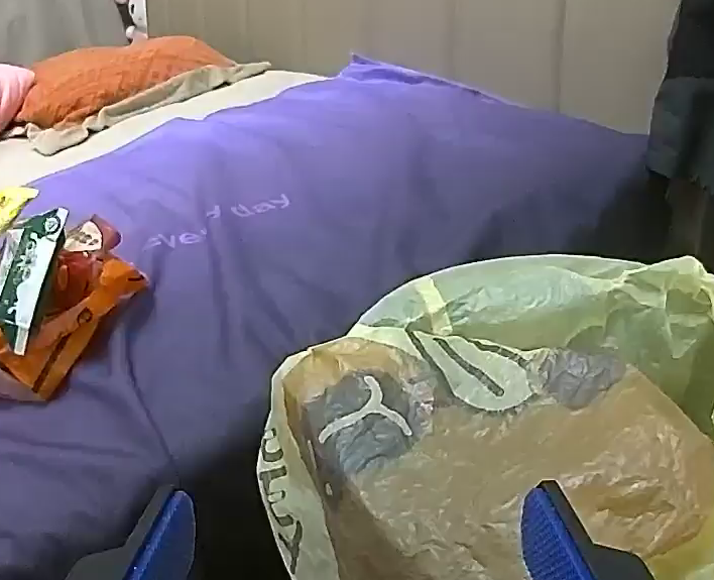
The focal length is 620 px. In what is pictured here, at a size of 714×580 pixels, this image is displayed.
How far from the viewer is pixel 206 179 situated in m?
0.643

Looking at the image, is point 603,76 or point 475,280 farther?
point 603,76

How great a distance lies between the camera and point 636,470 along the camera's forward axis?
0.161m

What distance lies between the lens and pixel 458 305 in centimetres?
26.8

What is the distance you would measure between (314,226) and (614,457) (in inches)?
14.74

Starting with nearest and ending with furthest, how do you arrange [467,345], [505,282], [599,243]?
1. [467,345]
2. [505,282]
3. [599,243]

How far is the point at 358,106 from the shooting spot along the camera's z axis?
2.737 ft

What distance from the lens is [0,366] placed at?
1.115ft

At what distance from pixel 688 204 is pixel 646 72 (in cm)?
19.5

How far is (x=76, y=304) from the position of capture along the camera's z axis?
0.361m

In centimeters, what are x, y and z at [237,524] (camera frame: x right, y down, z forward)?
(-6.7, 12.9, 32.4)

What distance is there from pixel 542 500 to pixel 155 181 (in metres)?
0.641

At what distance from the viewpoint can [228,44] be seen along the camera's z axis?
1.315 metres

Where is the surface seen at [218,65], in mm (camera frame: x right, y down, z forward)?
(-264, -434, 1122)

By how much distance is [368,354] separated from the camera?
0.238 meters

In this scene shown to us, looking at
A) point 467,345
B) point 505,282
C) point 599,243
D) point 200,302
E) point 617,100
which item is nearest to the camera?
point 467,345

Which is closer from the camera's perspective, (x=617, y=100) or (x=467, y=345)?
(x=467, y=345)

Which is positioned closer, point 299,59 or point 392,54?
point 392,54

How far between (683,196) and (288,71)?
0.784 metres

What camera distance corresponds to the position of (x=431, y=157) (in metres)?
0.619

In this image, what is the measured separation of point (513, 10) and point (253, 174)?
44.8cm

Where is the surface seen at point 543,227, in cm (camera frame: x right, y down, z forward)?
(15.2, -5.2, 49.3)

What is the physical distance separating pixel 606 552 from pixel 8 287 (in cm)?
34.4
